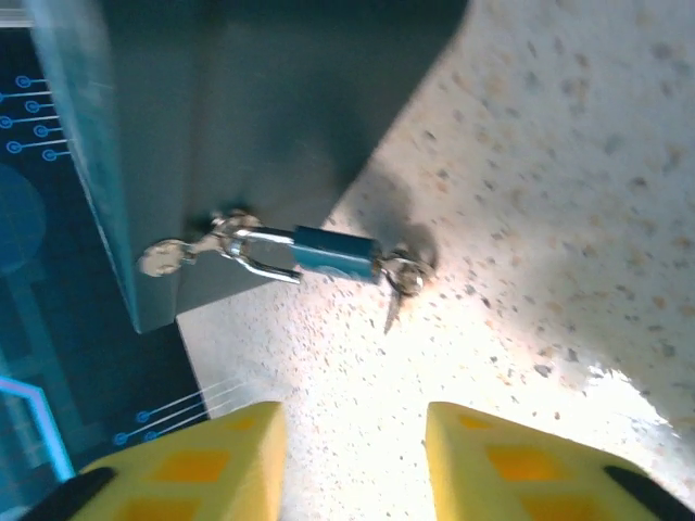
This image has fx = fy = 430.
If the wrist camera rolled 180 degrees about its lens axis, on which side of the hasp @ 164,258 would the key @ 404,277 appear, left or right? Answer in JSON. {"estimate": "left"}
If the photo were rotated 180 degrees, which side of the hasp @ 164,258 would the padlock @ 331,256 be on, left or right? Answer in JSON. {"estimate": "left"}
